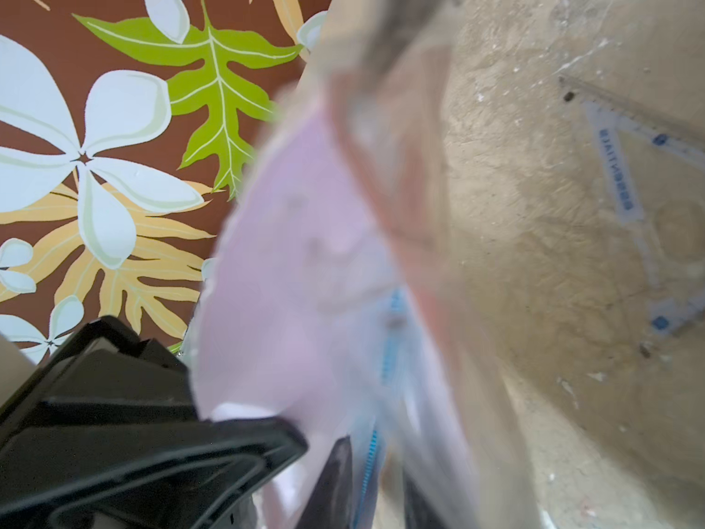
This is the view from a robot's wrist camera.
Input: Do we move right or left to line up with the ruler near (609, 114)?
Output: Right.
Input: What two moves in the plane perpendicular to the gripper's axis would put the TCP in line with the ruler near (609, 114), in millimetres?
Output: Shift 105 millimetres right and 86 millimetres up.
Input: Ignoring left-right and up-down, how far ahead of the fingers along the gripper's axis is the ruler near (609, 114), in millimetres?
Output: About 95 millimetres, forward only.
